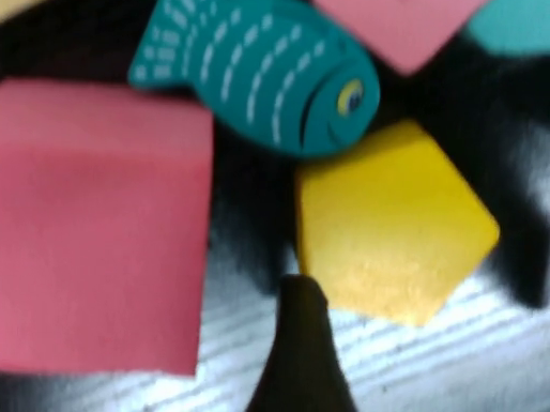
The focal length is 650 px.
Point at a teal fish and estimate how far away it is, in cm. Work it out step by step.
Pixel: (279, 74)
Opposite edges: (154, 11), (374, 112)
Apparent size = √((374 − 154)² + (112 − 11)²) = 242 px
Real size ≈ 4.0 cm
Distance from the camera = focal length × real size ÷ apparent size = 650 × 4.0 ÷ 242 = 10.7 cm
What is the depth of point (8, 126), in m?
0.094
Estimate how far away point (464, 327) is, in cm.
13.3
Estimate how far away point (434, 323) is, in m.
0.133
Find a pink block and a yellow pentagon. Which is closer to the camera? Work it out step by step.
Pink block: pixel (73, 186), depth ≈ 9.1 cm
Yellow pentagon: pixel (394, 229), depth ≈ 11.5 cm
Compare the depths: 9.1 < 11.5
Answer: pink block
